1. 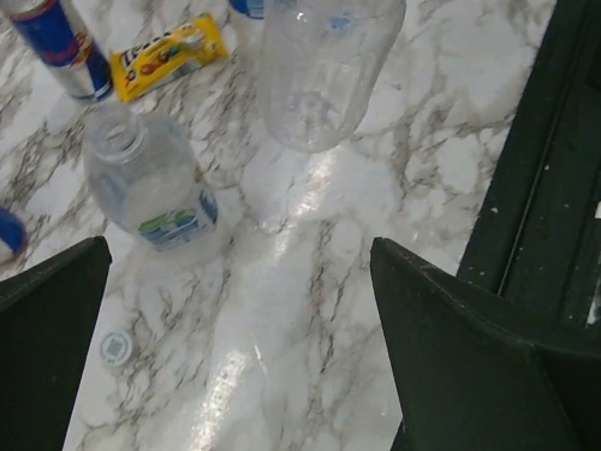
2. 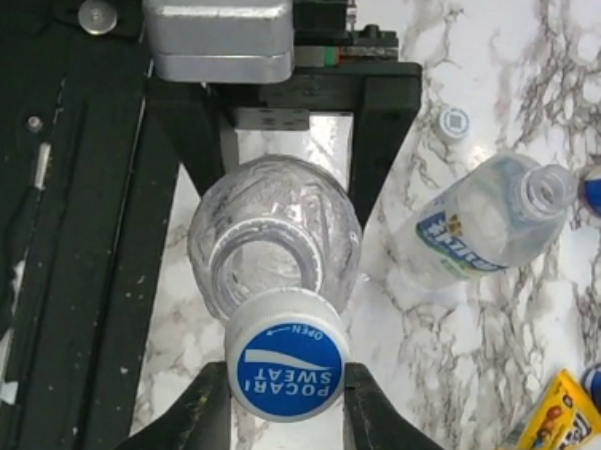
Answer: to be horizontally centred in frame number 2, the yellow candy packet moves left.
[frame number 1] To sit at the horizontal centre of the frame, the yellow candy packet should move right.
